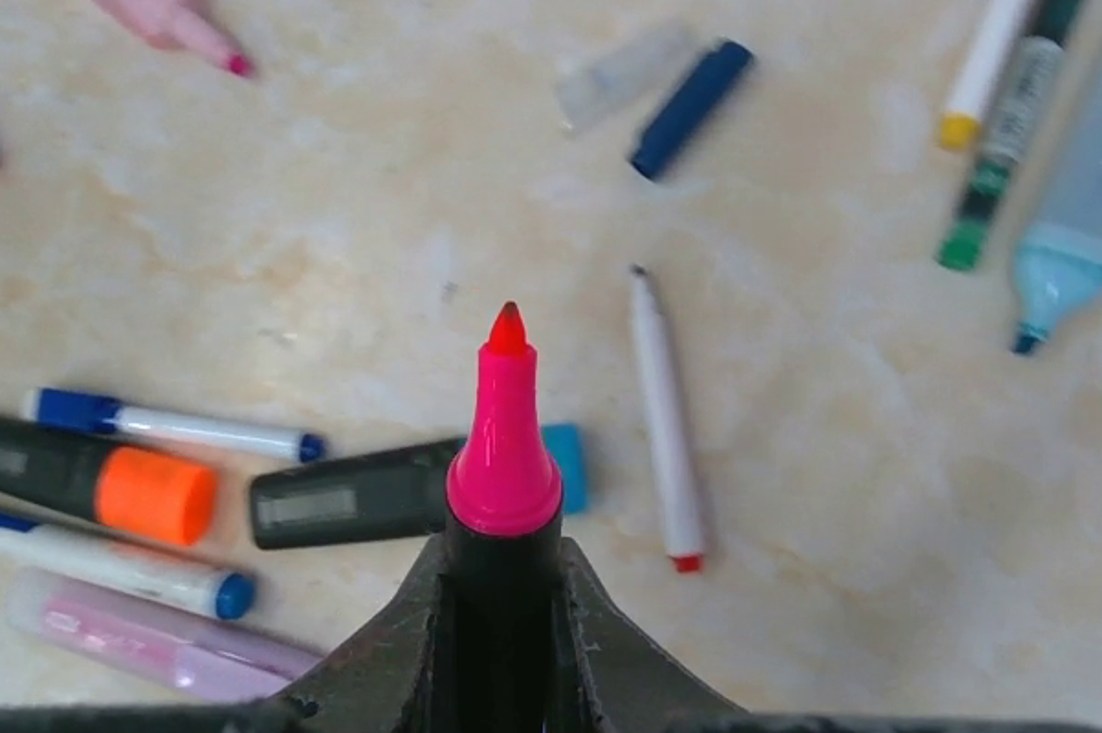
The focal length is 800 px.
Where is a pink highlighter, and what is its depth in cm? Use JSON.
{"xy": [189, 653], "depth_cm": 24.2}
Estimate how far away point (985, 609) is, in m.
0.203
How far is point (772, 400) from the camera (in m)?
0.219
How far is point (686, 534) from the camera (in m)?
0.215
